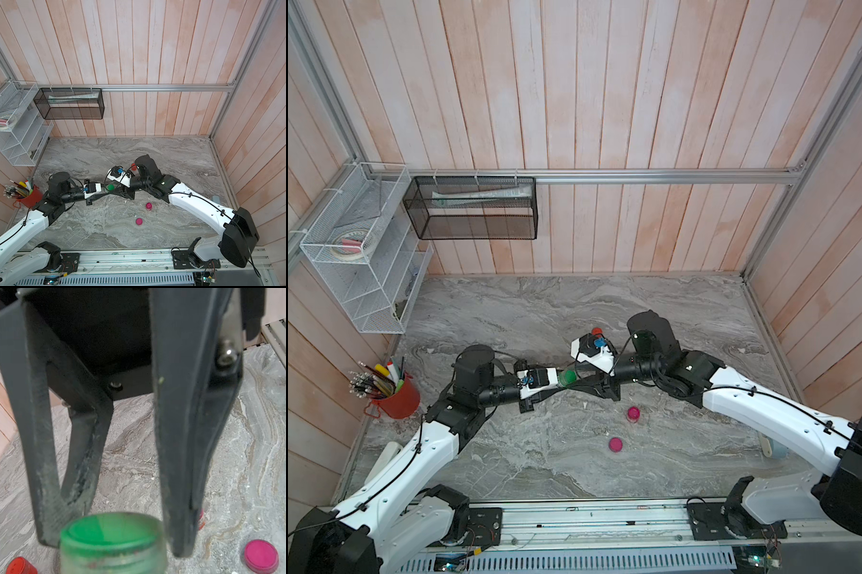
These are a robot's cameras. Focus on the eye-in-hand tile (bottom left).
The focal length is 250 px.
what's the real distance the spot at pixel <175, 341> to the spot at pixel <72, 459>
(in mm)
approximately 69 millimeters
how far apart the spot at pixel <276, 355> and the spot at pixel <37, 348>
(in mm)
approximately 581 millimeters
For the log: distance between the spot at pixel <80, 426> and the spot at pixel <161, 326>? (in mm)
approximately 68 millimeters
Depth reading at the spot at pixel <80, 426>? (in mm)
approximately 123 millimeters
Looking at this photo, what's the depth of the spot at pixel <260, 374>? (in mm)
approximately 538 millimeters
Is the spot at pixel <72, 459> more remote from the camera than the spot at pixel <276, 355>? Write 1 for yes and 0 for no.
0
